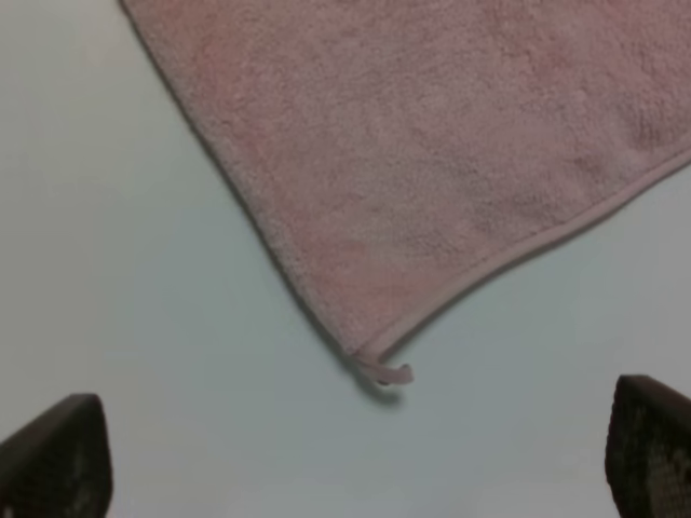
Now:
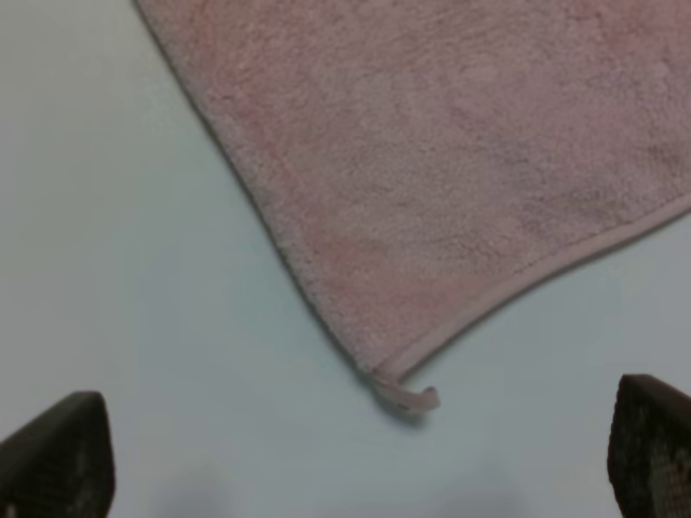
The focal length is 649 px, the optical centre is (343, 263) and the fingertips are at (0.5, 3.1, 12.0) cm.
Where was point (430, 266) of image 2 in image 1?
[400, 261]
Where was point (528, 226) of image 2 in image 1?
[480, 226]
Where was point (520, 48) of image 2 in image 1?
[465, 80]
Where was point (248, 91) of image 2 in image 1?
[243, 116]
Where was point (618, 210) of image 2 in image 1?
[553, 212]
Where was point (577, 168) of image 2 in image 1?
[517, 177]
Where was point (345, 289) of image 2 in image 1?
[330, 282]
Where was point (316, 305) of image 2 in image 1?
[305, 298]
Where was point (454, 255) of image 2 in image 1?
[420, 252]
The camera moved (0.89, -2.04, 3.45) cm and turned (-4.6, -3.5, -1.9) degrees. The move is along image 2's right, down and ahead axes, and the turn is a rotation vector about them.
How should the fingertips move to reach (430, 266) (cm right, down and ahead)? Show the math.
Match in image 1: (400, 261)
Lens distortion: small
Corrected for the turn = (400, 261) rotated by (4.6, 3.5, 1.9) degrees = (441, 211)
Disparity in y = 211 − 266 = -55 px
Pixels from centre = 211 − 263 = -52 px
Depth = (focal length × move down − pixels from centre × move ahead) / disparity = (649 × (-2.04) − (-52) × 3.45) / (-55) = (-1323.96 − (-179.4)) / (-55) = -1144.56 / (-55) = 20.8 cm
Right of the camera = (x − centre x) × depth / focal length = (430 − 343) × 20.8 / 649 = 2.8 cm
Down from the camera = (y − centre y) × depth / focal length = (266 − 263) × 20.8 / 649 = 0.1 cm
From the fingertips = (right, down, depth) − fingertips = (2.8, 0.1, 20.8) − (0.5, 3.1, 12.0) = (2.3, -3.0, 8.8) cm
Between the fingers? no
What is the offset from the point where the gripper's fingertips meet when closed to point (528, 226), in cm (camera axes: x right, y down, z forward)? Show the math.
Match in image 1: (480, 226)
Lens distortion: small
Corrected for the turn = (480, 226) rotated by (4.6, 3.5, 1.9) degrees = (525, 178)
Disparity in y = 178 − 226 = -48 px
Pixels from centre = 178 − 263 = -85 px
Depth = (focal length × move down − pixels from centre × move ahead) / disparity = (649 × (-2.04) − (-85) × 3.45) / (-48) = (-1323.96 − (-293.25)) / (-48) = -1030.71 / (-48) = 21.5 cm
Right of the camera = (x − centre x) × depth / focal length = (528 − 343) × 21.5 / 649 = 6.1 cm
Down from the camera = (y − centre y) × depth / focal length = (226 − 263) × 21.5 / 649 = -1.2 cm
From the fingertips = (right, down, depth) − fingertips = (6.1, -1.2, 21.5) − (0.5, 3.1, 12.0) = (5.6, -4.3, 9.5) cm
Between the fingers? no
